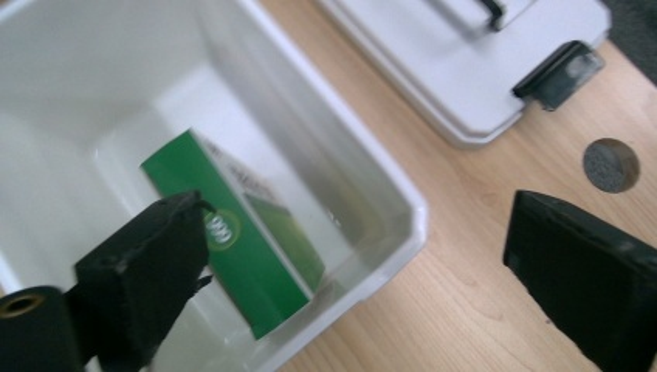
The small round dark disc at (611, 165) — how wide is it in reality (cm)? roughly 5.0 cm
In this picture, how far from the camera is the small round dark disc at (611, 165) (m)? Approximately 0.292 m.
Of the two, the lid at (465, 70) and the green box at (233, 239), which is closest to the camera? It looks like the green box is nearer.
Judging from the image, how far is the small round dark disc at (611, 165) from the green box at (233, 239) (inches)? They're about 12.9 in apart.
